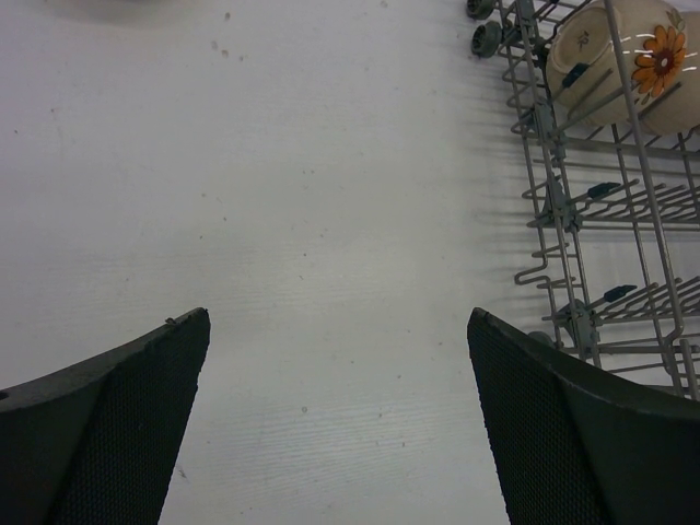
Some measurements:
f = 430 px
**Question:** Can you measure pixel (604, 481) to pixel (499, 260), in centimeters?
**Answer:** roughly 37.6 cm

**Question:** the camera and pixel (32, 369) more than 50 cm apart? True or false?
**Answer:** False

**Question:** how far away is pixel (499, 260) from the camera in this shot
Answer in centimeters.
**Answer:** The depth is 42.5 cm.

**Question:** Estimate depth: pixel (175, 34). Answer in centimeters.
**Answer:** 35.8 cm, roughly.

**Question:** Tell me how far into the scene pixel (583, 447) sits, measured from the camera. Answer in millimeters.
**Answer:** Maybe 72 mm.

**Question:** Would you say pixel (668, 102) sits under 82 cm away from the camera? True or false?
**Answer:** True

